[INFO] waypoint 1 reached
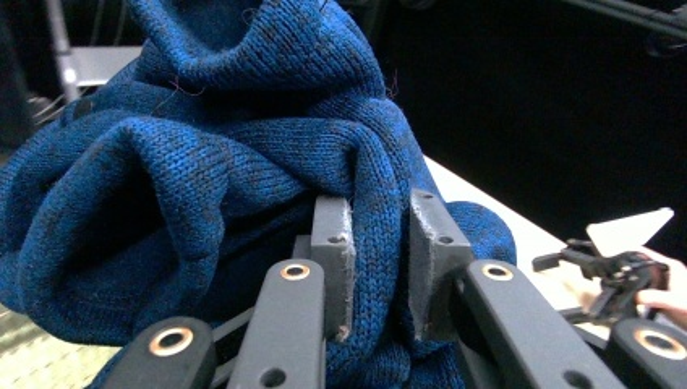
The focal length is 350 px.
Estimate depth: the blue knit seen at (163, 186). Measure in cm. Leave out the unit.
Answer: 7.6
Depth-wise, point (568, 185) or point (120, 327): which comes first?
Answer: point (120, 327)
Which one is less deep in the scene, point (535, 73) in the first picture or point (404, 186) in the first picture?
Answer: point (404, 186) in the first picture
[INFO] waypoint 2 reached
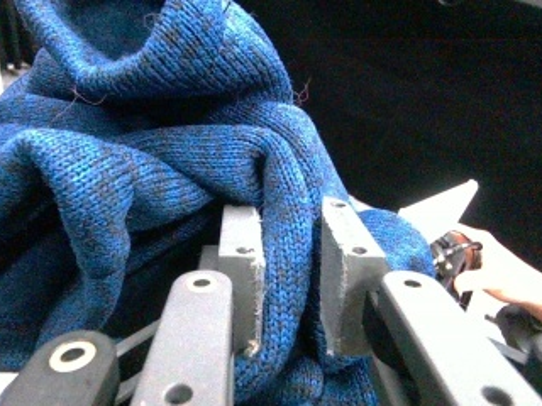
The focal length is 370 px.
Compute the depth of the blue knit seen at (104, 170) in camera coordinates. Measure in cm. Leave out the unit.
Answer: 7.7
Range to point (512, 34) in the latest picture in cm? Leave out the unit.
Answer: 64.5
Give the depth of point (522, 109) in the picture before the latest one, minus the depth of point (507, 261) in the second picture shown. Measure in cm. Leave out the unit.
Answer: 52.7
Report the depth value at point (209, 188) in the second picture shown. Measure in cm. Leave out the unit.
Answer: 10.0
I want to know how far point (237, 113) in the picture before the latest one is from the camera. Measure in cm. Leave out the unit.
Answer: 10.8
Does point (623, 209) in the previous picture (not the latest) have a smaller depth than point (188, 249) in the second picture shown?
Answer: No
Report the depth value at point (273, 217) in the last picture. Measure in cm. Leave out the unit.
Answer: 9.3
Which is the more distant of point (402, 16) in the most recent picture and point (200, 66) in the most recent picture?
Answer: point (402, 16) in the most recent picture
